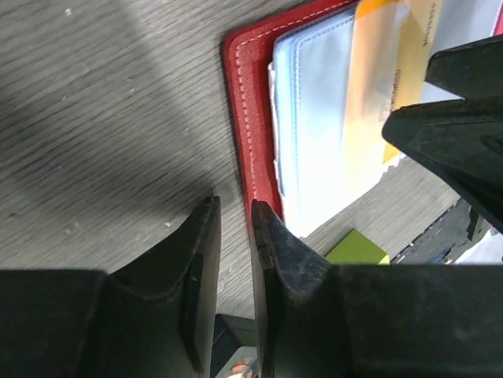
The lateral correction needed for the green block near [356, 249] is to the right.
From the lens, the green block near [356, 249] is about 225 millimeters away.
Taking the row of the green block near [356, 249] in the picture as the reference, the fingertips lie above it.
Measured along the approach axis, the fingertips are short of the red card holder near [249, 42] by 21 millimeters.
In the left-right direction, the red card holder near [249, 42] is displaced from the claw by 6 millimeters to the right.
